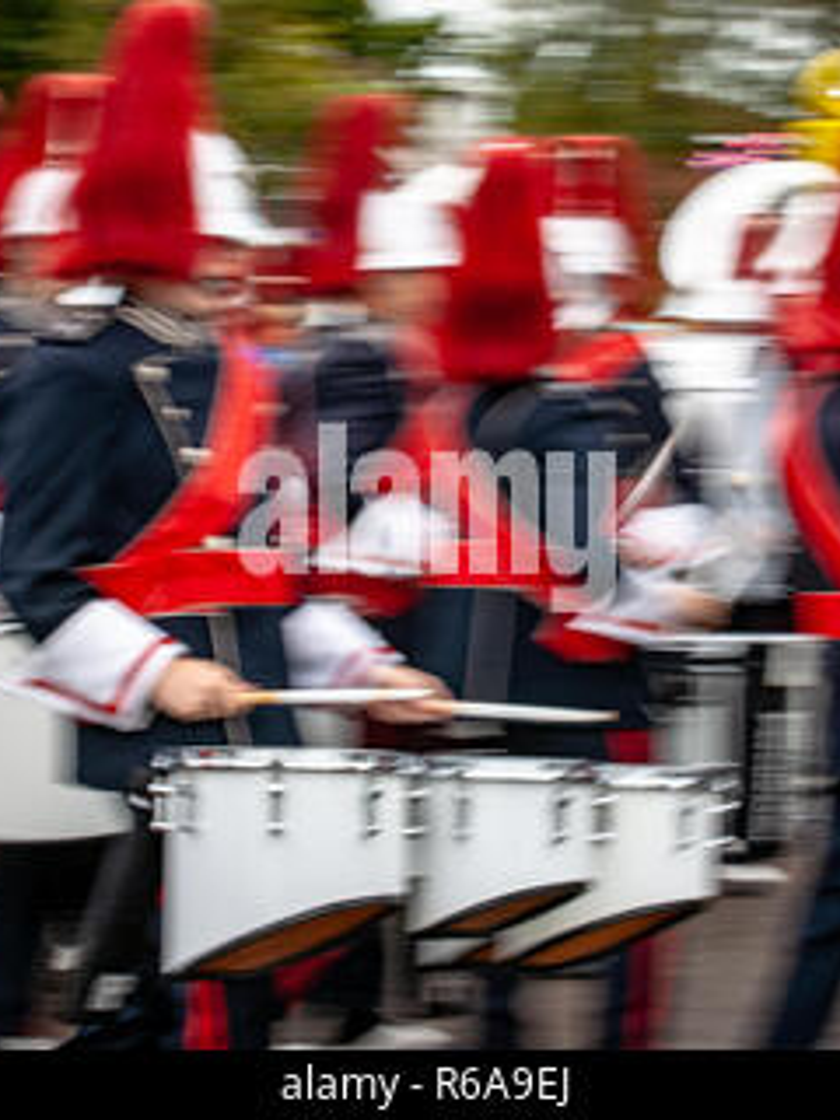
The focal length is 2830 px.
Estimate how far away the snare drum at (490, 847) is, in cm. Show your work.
Edges: (415, 849), (597, 849)
Real span ≈ 29.8 cm
Span in pixels = 597 - 415 = 182 px
Distance = focal length * real span / span in pixels = 2830 * 29.8 / 182 = 463.4 cm
